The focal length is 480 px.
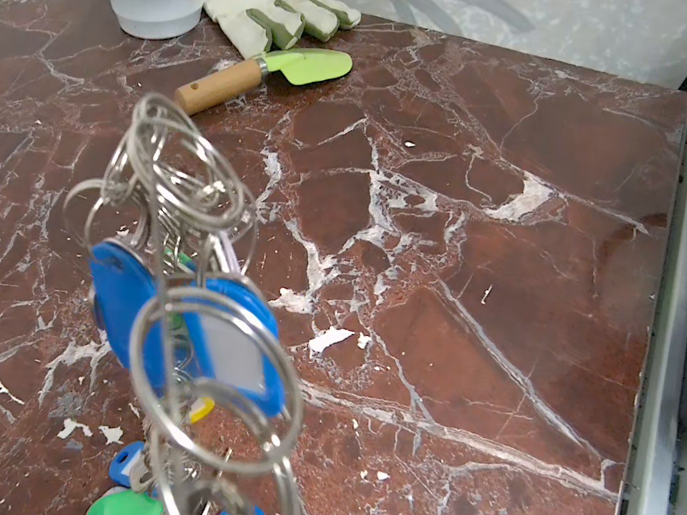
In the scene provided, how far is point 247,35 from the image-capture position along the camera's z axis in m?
0.508

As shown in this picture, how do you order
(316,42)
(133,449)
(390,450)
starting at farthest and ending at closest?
(316,42) > (390,450) > (133,449)

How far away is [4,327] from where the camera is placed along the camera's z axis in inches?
9.87

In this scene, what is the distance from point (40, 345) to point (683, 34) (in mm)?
627

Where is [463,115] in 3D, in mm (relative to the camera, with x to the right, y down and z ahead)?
(94, -110, 476)

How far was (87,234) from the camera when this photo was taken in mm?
309

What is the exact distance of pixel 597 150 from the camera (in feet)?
1.527

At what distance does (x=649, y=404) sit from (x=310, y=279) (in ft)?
0.616

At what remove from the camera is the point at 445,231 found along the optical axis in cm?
37.2

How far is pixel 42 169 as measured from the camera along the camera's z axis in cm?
34.9

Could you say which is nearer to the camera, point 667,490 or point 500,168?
point 667,490

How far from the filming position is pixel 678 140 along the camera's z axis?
488mm

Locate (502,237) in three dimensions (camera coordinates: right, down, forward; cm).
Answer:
(10.0, -1.0, 37.6)

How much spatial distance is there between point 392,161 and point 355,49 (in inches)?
6.93

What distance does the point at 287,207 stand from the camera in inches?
14.34

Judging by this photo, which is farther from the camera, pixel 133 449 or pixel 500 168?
pixel 500 168

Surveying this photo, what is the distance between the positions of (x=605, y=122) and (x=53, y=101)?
479 mm
